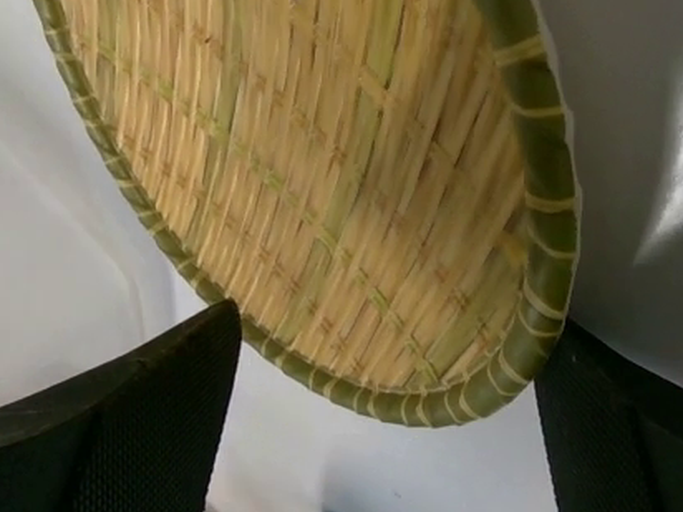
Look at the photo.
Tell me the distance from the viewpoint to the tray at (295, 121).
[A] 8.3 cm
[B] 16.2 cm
[B]
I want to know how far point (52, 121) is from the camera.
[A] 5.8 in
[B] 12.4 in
[B]
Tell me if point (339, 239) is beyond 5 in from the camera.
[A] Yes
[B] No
[A]
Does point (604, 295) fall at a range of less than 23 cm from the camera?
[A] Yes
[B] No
[A]
